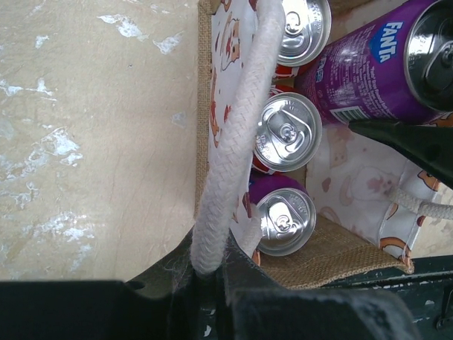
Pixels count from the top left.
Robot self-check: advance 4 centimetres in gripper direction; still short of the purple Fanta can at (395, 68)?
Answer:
Yes
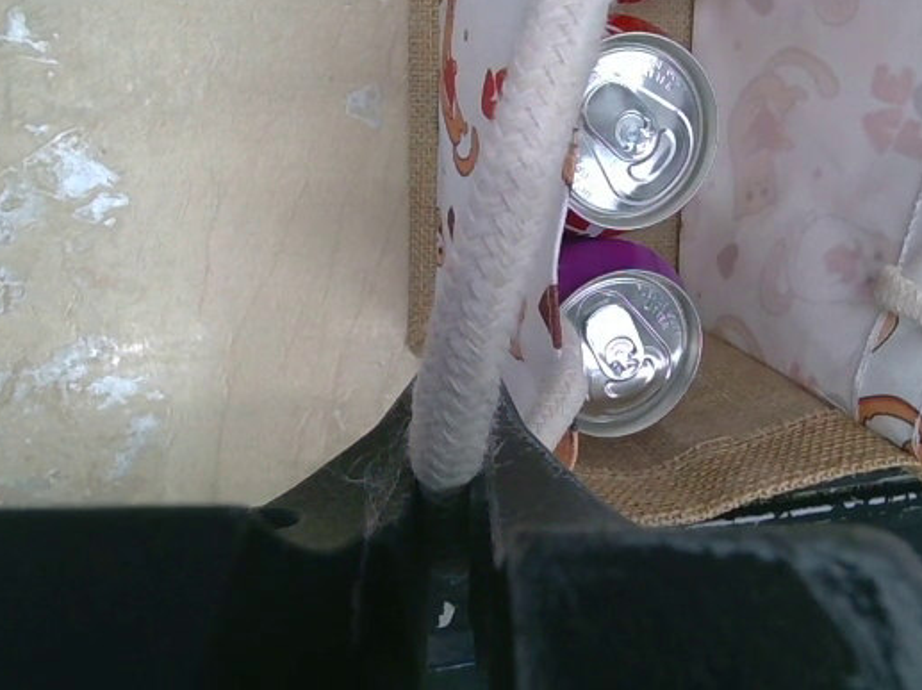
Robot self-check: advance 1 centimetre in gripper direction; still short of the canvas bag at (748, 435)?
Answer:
Yes
